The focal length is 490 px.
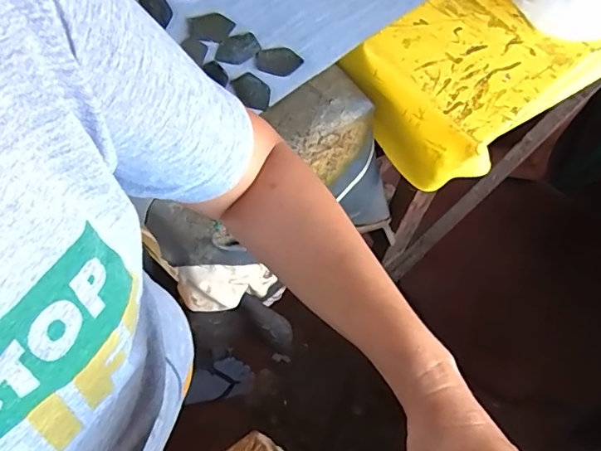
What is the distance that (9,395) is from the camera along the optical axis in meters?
0.214

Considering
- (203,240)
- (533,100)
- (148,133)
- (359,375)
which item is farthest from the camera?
(359,375)

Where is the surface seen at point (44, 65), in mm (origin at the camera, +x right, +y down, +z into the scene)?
(-102, -64, 198)

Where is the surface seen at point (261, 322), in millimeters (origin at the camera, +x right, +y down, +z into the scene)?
(-57, 143, 730)

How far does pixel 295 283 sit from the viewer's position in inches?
13.54

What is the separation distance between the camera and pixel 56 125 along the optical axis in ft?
0.678

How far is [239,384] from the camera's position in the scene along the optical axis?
1.233 meters

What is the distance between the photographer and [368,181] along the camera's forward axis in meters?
0.710

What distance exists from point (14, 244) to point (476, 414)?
0.240m

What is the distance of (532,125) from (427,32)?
42.7 cm

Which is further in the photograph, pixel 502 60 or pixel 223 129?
pixel 502 60

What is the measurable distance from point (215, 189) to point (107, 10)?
0.132 meters

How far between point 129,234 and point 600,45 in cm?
64.8

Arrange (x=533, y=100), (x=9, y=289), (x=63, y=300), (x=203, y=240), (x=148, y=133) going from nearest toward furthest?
(x=9, y=289), (x=63, y=300), (x=148, y=133), (x=203, y=240), (x=533, y=100)

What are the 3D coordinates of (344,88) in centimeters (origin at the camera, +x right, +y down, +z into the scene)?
(5.3, -16.7, 60.1)

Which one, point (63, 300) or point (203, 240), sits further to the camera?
point (203, 240)

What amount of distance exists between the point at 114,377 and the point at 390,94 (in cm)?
47.5

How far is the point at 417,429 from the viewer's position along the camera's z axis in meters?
0.267

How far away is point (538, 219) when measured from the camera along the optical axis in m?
1.509

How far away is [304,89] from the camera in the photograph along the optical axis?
0.585 meters

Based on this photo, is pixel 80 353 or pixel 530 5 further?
pixel 530 5

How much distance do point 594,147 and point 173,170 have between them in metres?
1.406

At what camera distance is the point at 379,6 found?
2.079 ft
